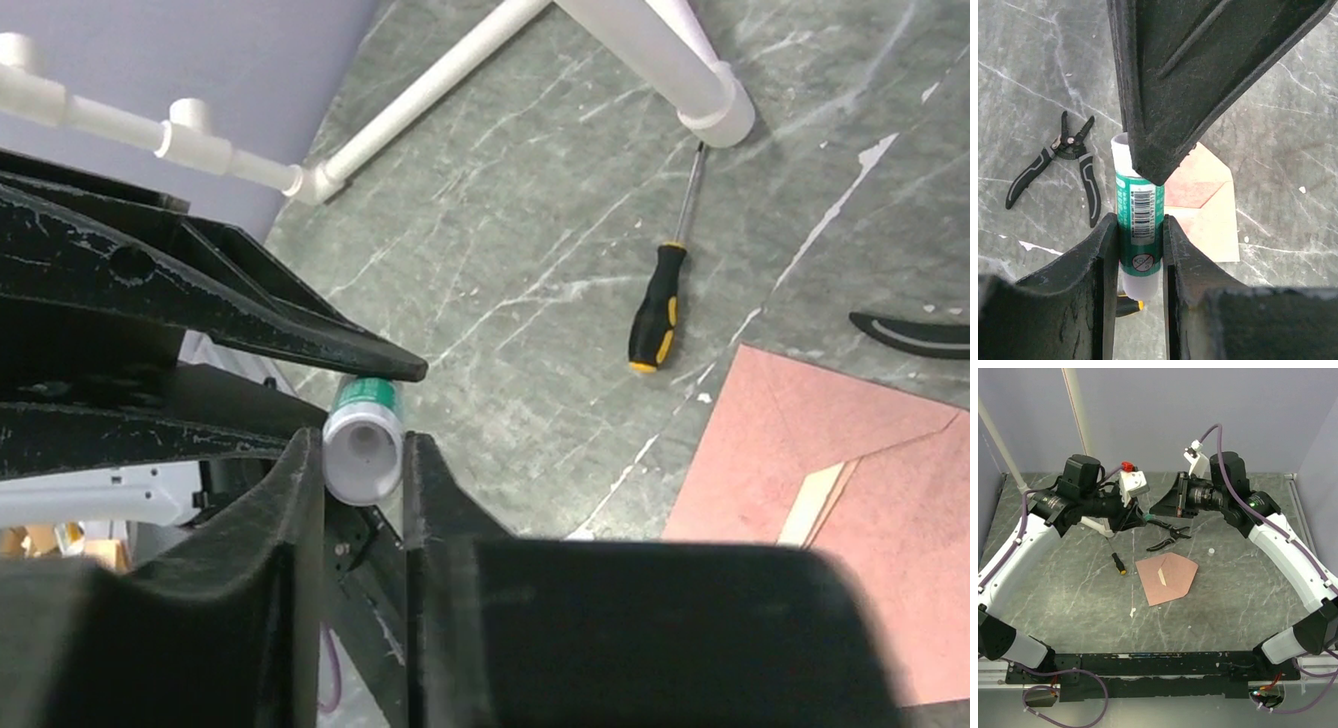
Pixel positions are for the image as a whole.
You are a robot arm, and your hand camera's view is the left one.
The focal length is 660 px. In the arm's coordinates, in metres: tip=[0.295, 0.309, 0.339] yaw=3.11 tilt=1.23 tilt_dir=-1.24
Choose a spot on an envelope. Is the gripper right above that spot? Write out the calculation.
Envelope: at (851, 503)
Going straight down, the gripper lands at: (793, 477)
Error right in the picture ≈ 0.025 m
Error up in the picture ≈ -0.014 m
Picture right, in the arm's axes = (cos(yaw), sin(yaw)) = (cos(3.11), sin(3.11)) = (-1.000, 0.032)
Picture up, in the arm's axes = (-sin(yaw), cos(yaw)) = (-0.032, -1.000)
Move = error right × picture right + error up × picture up = 0.025 × (-1.000, 0.032) + (-0.014) × (-0.032, -1.000) = (-0.025, 0.015) m
Goal = tip + move = (0.295, 0.309) + (-0.025, 0.015) = (0.270, 0.324) m
Length of the move = √((-0.025)² + 0.015²) = 0.029 m
Lined up (within 0.02 m)? 0.029 ≥ 0.02, so no
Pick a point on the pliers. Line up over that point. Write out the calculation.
Pliers: at (959, 335)
Going straight down, the gripper lands at: (793, 477)
Error right in the picture ≈ 0.082 m
Error up in the picture ≈ 0.067 m
Picture right, in the arm's axes = (cos(yaw), sin(yaw)) = (cos(3.11), sin(3.11)) = (-1.000, 0.032)
Picture up, in the arm's axes = (-sin(yaw), cos(yaw)) = (-0.032, -1.000)
Move = error right × picture right + error up × picture up = 0.082 × (-1.000, 0.032) + 0.067 × (-0.032, -1.000) = (-0.084, -0.064) m
Goal = tip + move = (0.295, 0.309) + (-0.084, -0.064) = (0.211, 0.245) m
Length of the move = √((-0.084)² + (-0.064)²) = 0.106 m
Already lined up (within 0.02 m)? 0.106 ≥ 0.02, so no
